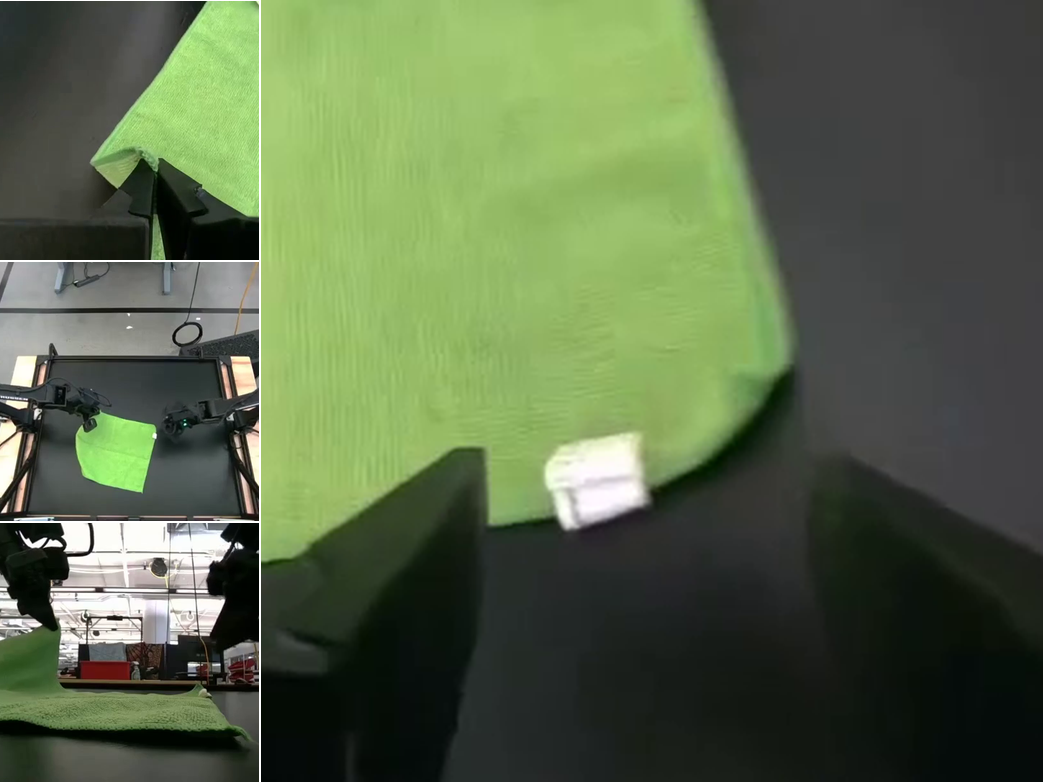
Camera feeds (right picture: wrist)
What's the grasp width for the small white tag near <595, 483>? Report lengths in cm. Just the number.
2.4
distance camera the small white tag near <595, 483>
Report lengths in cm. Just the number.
19.9
